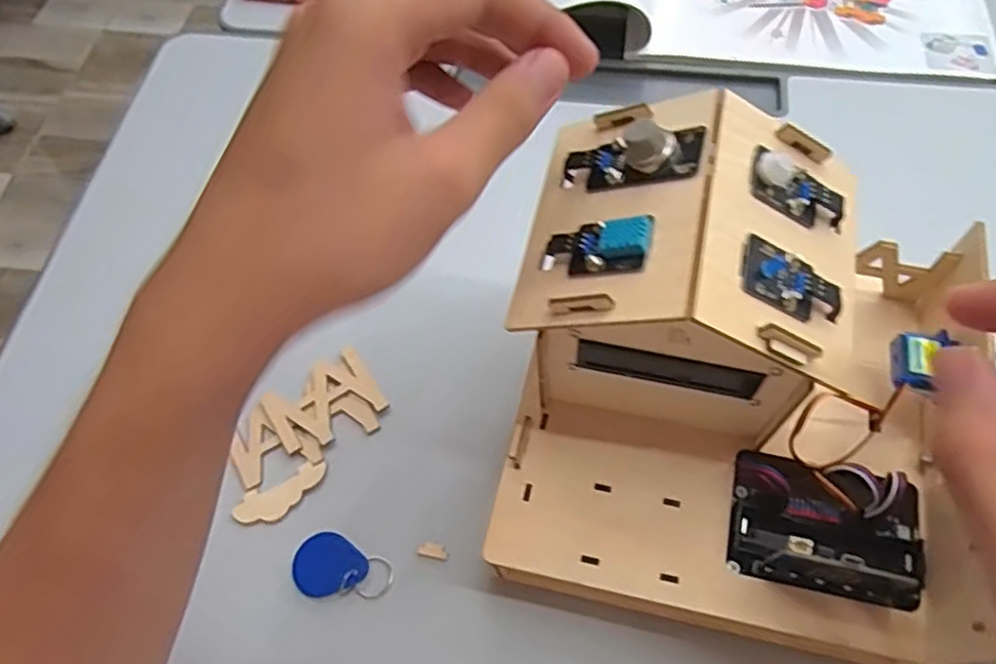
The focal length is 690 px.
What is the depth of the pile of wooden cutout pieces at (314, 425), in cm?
37.4
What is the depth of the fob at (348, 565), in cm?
34.3
